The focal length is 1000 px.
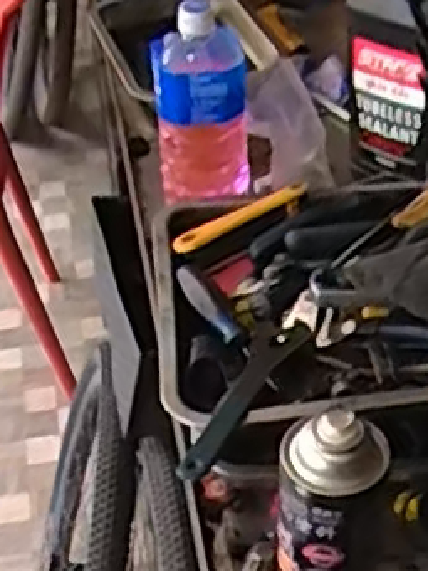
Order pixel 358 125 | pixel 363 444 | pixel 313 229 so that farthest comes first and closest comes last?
pixel 358 125, pixel 313 229, pixel 363 444

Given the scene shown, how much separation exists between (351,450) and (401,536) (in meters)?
0.174

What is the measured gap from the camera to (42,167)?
275.0 cm

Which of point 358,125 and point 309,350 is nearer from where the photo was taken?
point 309,350

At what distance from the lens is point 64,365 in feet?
7.253

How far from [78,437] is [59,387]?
0.549 metres

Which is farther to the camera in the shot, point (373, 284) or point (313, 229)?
point (313, 229)

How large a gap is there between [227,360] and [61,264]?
5.870 feet

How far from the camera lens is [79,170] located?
2.738 meters

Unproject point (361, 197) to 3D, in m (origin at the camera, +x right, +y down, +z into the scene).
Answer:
(0.130, -0.076, 0.882)

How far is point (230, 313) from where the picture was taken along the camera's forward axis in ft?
2.555

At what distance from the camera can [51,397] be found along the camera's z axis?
6.815ft

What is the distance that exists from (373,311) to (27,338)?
5.150ft

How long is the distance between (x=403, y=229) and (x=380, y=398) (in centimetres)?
16.7

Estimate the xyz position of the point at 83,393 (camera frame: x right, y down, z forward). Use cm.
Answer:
(-19.8, 16.5, 151.1)

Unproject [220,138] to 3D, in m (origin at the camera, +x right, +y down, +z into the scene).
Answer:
(0.007, -0.132, 0.929)

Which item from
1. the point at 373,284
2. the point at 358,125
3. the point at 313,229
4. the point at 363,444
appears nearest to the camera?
the point at 363,444

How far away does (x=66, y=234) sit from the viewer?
252.9 centimetres

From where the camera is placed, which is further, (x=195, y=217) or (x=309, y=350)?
(x=195, y=217)

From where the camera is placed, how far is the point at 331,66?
3.890 feet

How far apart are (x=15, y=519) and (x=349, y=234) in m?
1.196

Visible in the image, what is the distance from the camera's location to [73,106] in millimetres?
2730

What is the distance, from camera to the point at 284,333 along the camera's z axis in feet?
2.501
